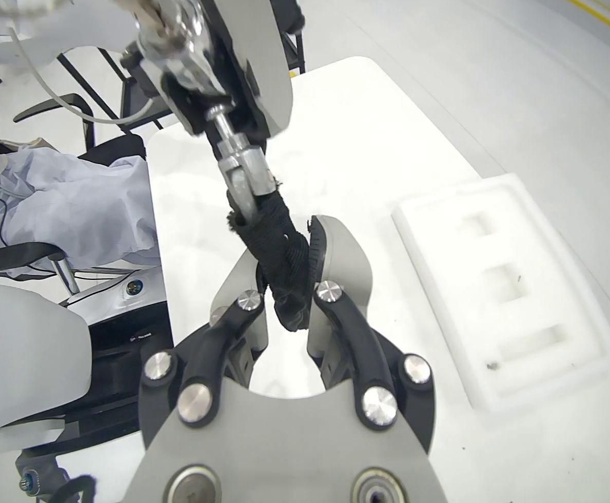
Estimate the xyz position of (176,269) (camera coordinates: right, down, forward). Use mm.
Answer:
(-236, 34, 437)

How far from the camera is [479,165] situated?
3.690 feet

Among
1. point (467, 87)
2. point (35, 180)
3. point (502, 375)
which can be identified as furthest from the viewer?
point (467, 87)

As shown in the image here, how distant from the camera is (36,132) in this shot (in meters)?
1.68

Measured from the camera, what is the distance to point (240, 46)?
67 millimetres

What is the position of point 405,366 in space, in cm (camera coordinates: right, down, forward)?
(2.9, 3.3, 7.2)

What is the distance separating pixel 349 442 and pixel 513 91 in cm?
191.3

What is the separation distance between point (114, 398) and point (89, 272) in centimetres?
36.9

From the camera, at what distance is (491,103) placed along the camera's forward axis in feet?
4.08

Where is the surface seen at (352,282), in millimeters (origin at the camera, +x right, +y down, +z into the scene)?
(19, 13, 102)

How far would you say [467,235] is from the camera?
377 mm

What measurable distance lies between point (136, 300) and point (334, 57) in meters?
1.75

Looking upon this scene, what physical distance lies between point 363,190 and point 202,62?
0.42m

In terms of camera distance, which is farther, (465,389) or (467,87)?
(467,87)

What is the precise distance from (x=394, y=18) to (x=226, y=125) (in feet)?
7.60

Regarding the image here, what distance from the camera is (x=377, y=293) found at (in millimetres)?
392

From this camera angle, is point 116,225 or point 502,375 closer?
point 502,375

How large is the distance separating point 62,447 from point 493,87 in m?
2.32

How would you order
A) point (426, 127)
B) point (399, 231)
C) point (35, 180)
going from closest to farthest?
point (399, 231), point (426, 127), point (35, 180)

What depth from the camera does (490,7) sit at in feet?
5.11

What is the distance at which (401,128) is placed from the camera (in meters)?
0.49

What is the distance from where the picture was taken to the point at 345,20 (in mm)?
1630

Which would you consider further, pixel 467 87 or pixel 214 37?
pixel 467 87
